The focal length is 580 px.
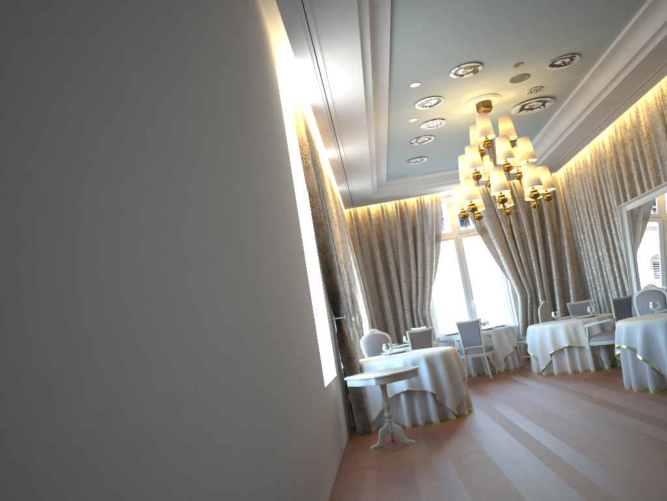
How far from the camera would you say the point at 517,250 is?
43.8 ft

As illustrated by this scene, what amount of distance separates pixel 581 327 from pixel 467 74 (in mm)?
4662

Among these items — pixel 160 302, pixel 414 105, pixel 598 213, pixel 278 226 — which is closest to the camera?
pixel 160 302

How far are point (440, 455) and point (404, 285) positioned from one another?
792 cm

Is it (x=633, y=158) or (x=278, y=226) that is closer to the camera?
(x=278, y=226)

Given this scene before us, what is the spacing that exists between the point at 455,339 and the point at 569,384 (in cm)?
340

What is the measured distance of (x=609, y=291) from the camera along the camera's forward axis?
11700 millimetres

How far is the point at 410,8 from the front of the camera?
19.0 feet

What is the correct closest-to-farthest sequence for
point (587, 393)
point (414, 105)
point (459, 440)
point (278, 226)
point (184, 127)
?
point (184, 127), point (278, 226), point (459, 440), point (587, 393), point (414, 105)

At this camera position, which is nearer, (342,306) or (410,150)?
(342,306)

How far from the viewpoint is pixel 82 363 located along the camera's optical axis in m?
1.23

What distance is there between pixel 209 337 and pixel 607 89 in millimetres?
8175

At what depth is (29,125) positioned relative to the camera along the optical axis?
118 centimetres

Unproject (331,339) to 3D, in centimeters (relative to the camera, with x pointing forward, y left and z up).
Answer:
(696, 3, -107)

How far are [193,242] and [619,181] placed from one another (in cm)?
1004

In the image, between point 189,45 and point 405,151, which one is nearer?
point 189,45

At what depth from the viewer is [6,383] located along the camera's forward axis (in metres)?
0.98

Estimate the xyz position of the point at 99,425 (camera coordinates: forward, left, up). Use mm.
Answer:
(1256, 508, -380)

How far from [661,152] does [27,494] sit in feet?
32.4

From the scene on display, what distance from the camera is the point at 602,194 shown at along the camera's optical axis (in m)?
11.3

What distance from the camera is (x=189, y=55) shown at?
2.55 metres

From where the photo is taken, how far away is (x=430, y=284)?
13.1m

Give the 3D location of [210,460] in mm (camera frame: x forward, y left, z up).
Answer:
(1932, 411, -701)
